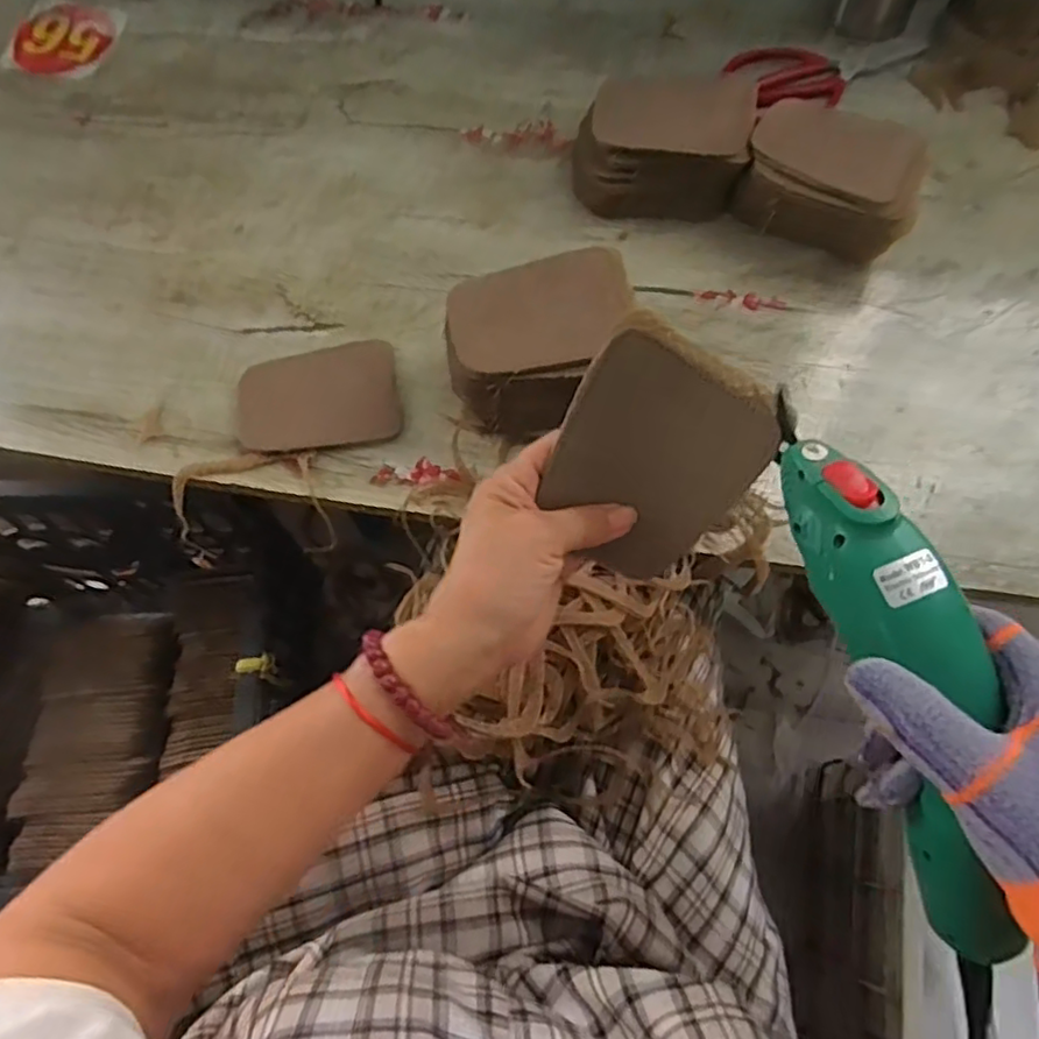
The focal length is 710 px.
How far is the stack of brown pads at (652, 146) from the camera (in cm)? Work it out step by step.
Edges: (571, 156), (750, 156)
Real size ~ 14.6 cm
Apparent size = 750 - 571 = 179 px
Depth = focal length * real size / apparent size = 710 * 14.6 / 179 = 57.9 cm
